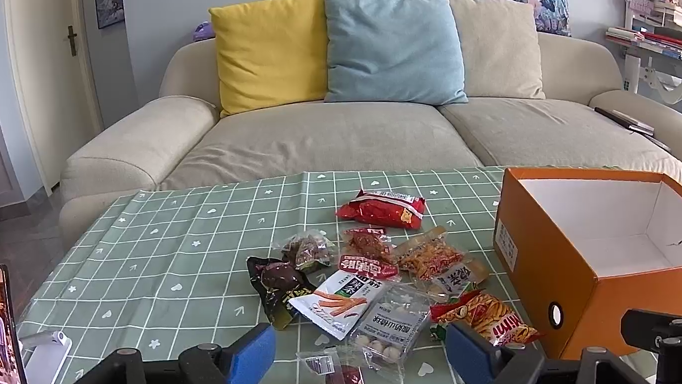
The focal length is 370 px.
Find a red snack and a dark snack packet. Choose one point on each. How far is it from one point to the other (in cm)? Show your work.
Red snack: pixel (373, 207), depth ≈ 53.7 cm
Dark snack packet: pixel (276, 280), depth ≈ 40.7 cm
Difference in the image plane ≈ 14.5 cm
Depth difference = 53.7 − 40.7 = 13.0 cm
Distance = √(difference in the image plane² + depth difference²) = √(14.5² + 13.0²) = 19.5 cm
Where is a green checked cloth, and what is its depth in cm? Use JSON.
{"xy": [157, 280], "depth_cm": 44.7}
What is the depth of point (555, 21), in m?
1.250
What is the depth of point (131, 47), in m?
1.264
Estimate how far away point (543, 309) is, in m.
0.338
